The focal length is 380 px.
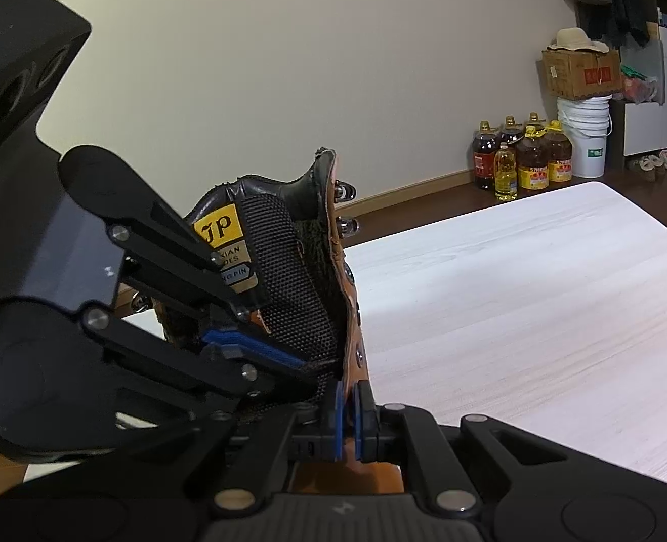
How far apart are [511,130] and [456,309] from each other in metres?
1.70

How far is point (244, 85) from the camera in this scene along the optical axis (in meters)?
1.53

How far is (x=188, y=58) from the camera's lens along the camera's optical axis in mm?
1404

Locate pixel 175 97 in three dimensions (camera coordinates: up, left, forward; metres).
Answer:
(0.806, 0.723, 1.494)

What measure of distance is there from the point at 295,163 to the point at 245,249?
170.3 centimetres

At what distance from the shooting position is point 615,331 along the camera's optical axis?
0.913ft

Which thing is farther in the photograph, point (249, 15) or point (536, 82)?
point (536, 82)

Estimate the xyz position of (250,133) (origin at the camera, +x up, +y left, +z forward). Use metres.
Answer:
(0.651, 0.391, 1.664)

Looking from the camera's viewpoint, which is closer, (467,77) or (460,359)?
(460,359)

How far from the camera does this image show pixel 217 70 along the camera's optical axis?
1.46m

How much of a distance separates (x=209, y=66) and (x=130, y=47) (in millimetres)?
401

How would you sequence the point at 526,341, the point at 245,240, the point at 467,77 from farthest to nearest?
the point at 467,77
the point at 526,341
the point at 245,240

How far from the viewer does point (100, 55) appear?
4.220 ft

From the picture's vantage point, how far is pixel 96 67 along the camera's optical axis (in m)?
1.31

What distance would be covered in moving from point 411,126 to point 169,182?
4.015ft

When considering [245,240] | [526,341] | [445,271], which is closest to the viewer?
[245,240]

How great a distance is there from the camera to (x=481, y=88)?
166.6 centimetres

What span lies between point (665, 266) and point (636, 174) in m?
2.02

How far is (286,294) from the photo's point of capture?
16.8cm

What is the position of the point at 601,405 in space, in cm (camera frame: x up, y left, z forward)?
(-10.3, -21.6, 23.3)

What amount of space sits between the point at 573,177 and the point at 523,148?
462mm

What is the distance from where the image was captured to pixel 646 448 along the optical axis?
18.8 centimetres

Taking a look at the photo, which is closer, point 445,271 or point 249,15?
point 445,271
